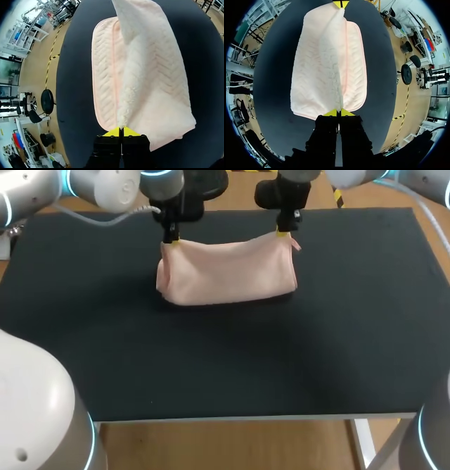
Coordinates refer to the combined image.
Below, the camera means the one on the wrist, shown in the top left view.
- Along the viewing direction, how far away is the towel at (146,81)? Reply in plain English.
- Close to 150 mm.
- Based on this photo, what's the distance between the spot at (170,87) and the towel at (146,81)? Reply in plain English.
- Estimated: 56 mm.
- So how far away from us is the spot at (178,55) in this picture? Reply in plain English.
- It's about 162 mm away.
